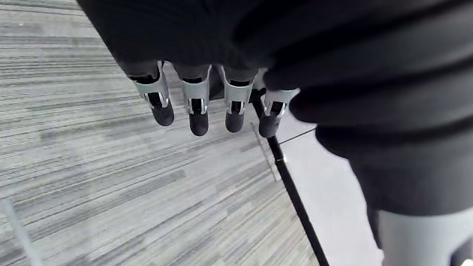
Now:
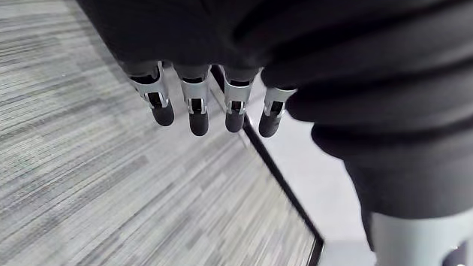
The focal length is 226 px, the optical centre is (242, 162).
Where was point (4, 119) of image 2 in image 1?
[80, 115]
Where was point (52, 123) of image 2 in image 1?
[116, 126]
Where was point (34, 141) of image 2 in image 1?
[98, 137]
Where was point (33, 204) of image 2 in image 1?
[81, 191]
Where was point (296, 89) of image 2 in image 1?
on the gripper
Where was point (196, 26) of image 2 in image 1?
on the gripper
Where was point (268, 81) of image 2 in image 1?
on the gripper
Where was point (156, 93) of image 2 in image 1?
on the gripper
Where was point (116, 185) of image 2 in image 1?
[153, 190]
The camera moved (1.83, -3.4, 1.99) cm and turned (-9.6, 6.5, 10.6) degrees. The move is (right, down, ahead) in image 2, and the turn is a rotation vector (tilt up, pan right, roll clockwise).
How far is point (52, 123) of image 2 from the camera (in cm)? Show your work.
Same point in image 1: (116, 126)
Lens distortion: small
With the camera's turn undone = (116, 126) rotated by (9.6, -6.5, -10.6) degrees = (66, 111)
Parallax in x = 66 - 52 = 14 px
Pixels from centre = 66 - 242 = -176 px
Depth = (focal length × move right - pixels from centre × move ahead) / parallax = (226 × 1.83 - (-176) × 1.99) / 14 = (413.58 - (-350.24)) / 14 = 763.82 / 14 = 54.6 cm
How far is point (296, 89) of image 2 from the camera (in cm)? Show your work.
Same point in image 1: it moves with the camera, so can't triangulate
Depth ≈ 7.2 cm
